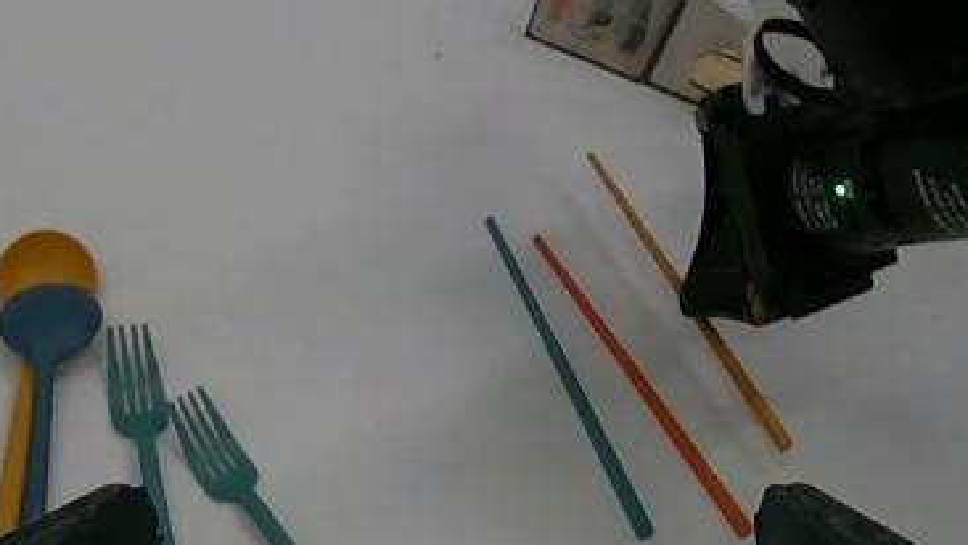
Switching this landscape shot to portrait by rotating it 90 degrees to the left, is the orange spoon at [43, 257] below or above the teal chopstick at [548, 337]? -> below
If this photo were mirrored left-to-right, would the teal chopstick at [548, 337] appear on the left or right of the orange spoon at [43, 257]? -> left
If the image's left-right axis were kept as is, which side of the dark blue spoon at [48, 324] would the red chopstick at [731, 509] be on: left or right? -> right
With the gripper at the image centre, which of its sides is less likely to bump the red chopstick at [731, 509], left or right? -> left
